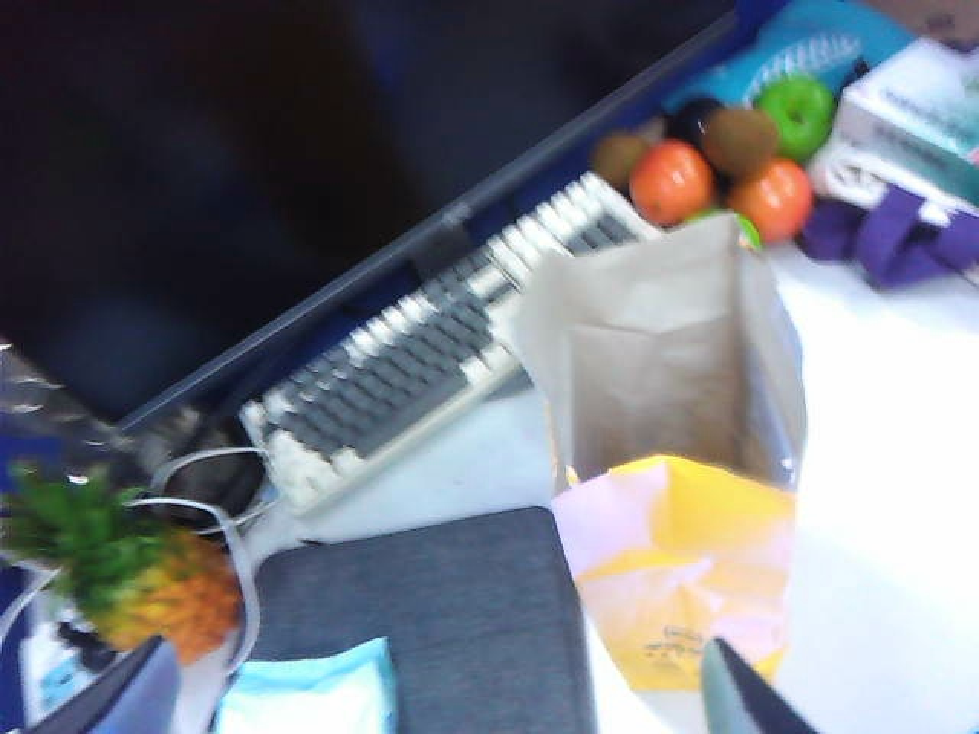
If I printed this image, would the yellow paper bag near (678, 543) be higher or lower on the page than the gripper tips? higher
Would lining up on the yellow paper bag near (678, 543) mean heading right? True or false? true
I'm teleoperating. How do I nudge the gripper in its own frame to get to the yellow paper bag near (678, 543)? right by 8.4 cm, then down by 13.3 cm, then forward by 16.3 cm
